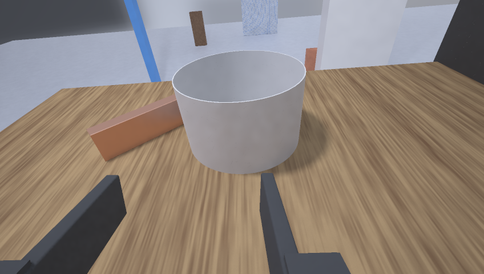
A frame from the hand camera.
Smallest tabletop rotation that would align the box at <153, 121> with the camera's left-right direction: 42 degrees
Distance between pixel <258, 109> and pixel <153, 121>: 8.3 inches
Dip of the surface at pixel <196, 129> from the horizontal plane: 89 degrees
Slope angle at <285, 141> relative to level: 89 degrees
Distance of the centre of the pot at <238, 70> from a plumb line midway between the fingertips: 9.4 inches
